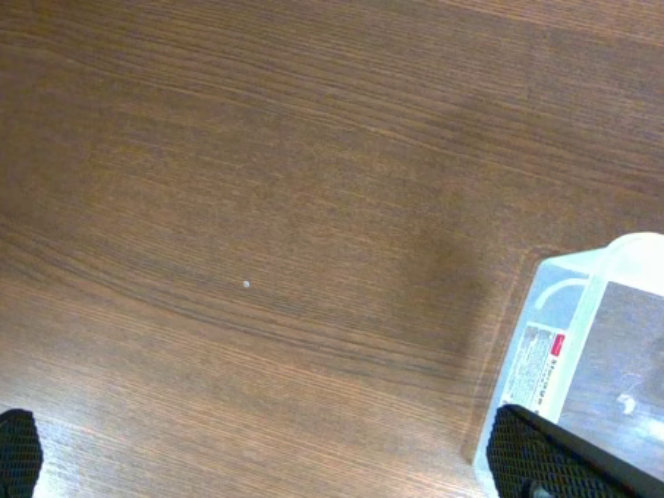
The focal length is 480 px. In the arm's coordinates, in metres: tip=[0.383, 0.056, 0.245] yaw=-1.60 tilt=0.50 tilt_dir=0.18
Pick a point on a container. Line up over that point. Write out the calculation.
Container: at (620, 365)
Spot straight below the gripper: (305, 321)
Gap right in the picture ≈ 0.217 m
Gap up in the picture ≈ -0.026 m
Picture right, in the arm's axes = (cos(yaw), sin(yaw)) = (cos(-1.60), sin(-1.60)) = (-0.029, -1.000)
Picture up, in the arm's axes = (-sin(yaw), cos(yaw)) = (1.000, -0.029)
Move = gap right × picture right + gap up × picture up = 0.217 × (-0.029, -1.000) + (-0.026) × (1.000, -0.029) = (-0.032, -0.216) m
Goal = tip + move = (0.383, 0.056) + (-0.032, -0.216) = (0.351, -0.160) m
Distance to move = √((-0.032)² + (-0.216)²) = 0.218 m
Lined up before the move (within 0.02 m)? 0.218 ≥ 0.02, so no
